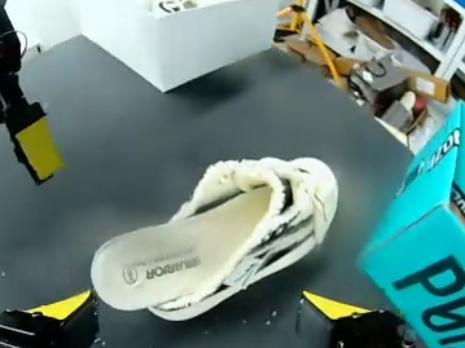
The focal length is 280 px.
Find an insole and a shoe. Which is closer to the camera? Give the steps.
Insole: at (148, 267), depth ≈ 22.3 cm
Shoe: at (240, 199), depth ≈ 25.9 cm
Comparison: 22.3 < 25.9
Answer: insole
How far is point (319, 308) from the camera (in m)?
0.087
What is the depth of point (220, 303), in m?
0.274
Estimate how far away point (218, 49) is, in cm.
43.6
